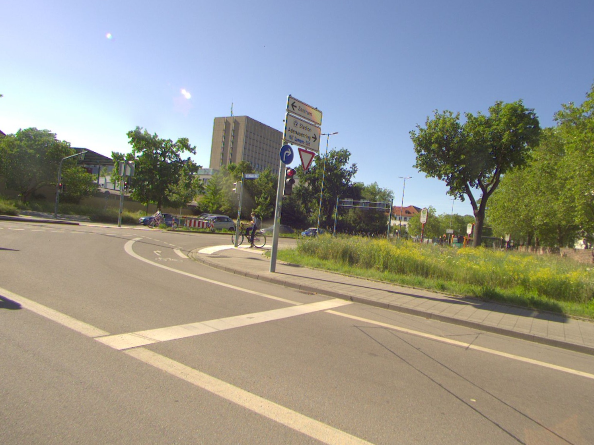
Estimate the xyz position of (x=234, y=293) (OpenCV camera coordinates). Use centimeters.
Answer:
(-139, 152, 878)

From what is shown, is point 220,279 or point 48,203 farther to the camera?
point 48,203

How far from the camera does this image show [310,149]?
12.8 metres

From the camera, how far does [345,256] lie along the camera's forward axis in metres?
15.1

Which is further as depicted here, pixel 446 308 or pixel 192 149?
pixel 192 149

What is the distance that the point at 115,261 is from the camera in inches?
457

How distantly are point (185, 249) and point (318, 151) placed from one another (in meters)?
7.51

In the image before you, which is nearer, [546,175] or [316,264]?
[316,264]

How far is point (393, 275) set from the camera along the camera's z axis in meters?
13.0

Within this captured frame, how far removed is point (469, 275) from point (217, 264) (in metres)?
8.19

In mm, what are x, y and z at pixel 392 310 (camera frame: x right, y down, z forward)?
(2227, 1977, 8965)

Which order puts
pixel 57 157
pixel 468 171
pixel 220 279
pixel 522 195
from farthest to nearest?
pixel 522 195 → pixel 57 157 → pixel 468 171 → pixel 220 279

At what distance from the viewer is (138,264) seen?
11529 millimetres

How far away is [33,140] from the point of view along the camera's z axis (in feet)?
135

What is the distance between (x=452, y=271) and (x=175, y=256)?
389 inches

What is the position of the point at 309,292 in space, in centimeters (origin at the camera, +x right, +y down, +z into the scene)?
(34, 176, 1024)

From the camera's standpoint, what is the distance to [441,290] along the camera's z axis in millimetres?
11312

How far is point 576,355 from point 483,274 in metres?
5.77

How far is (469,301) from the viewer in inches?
411

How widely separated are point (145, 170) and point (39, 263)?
45419 millimetres

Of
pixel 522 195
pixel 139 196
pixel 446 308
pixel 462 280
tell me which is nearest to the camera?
pixel 446 308

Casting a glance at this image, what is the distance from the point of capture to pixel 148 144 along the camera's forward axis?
53.0 metres

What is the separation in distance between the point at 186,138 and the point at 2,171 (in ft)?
72.2
